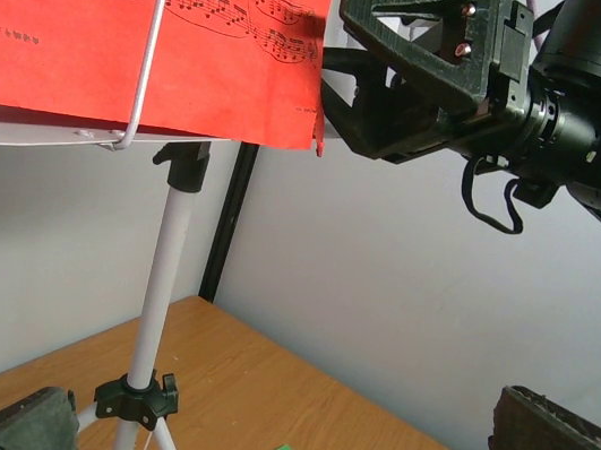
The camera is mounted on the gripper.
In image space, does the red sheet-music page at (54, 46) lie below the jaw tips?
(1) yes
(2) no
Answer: (2)
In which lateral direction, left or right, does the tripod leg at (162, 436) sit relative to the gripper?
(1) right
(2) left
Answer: (2)
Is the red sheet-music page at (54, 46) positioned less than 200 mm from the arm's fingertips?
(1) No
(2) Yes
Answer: (2)
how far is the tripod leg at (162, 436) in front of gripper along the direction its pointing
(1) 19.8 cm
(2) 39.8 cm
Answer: (1)
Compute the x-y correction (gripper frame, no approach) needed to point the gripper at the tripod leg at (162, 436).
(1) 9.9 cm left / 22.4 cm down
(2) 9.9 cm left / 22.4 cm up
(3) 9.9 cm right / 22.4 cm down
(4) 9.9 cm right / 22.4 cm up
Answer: (1)
